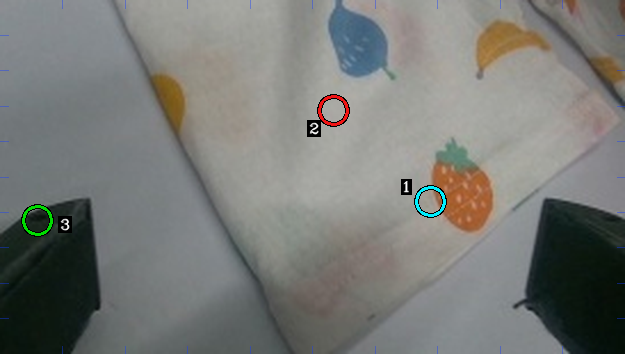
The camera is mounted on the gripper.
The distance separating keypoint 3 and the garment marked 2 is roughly 9 cm.
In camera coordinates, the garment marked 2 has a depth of 15 cm.
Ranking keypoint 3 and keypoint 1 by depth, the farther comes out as keypoint 1.
